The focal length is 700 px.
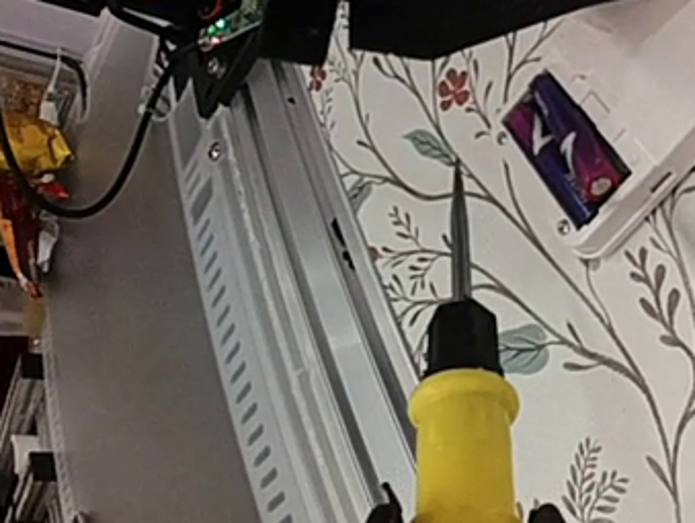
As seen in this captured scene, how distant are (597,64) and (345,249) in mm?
135

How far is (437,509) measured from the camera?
94 mm

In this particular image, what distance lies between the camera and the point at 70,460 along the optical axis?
589mm

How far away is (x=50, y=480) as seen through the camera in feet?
2.053

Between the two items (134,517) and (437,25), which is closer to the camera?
(437,25)

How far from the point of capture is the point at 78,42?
2.191 ft

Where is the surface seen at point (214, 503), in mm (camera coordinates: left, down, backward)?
(71, 126, -349)

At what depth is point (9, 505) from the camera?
0.788 metres

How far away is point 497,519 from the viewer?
0.300ft

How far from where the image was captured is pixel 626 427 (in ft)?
0.564

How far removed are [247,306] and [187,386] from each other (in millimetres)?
80

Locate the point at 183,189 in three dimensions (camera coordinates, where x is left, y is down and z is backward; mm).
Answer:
(100, -41, -416)

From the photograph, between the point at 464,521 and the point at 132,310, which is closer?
the point at 464,521

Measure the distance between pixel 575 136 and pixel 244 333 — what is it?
0.205 metres

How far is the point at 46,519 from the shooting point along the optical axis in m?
0.713

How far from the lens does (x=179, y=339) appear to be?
1.301 feet

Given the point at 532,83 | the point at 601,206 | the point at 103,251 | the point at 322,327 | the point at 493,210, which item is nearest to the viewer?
the point at 601,206

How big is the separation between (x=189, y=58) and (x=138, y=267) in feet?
0.476

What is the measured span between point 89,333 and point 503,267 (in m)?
0.433

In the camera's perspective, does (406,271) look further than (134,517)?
No

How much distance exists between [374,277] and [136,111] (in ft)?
1.060

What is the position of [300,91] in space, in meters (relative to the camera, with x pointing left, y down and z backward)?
(0.023, -0.079, -0.321)

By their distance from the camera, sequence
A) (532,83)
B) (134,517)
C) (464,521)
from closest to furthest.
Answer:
(464,521)
(532,83)
(134,517)
